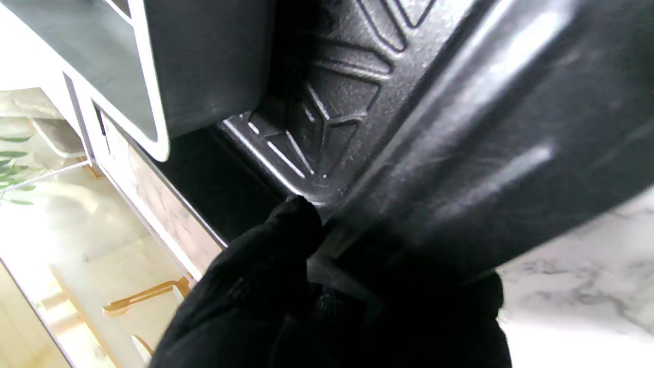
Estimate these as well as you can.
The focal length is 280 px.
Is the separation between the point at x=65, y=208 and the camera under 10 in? no
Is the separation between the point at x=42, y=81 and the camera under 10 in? no
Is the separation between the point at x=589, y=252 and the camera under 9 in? yes
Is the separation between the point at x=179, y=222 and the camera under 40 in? yes
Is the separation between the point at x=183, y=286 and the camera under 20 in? no
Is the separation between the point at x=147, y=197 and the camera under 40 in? yes
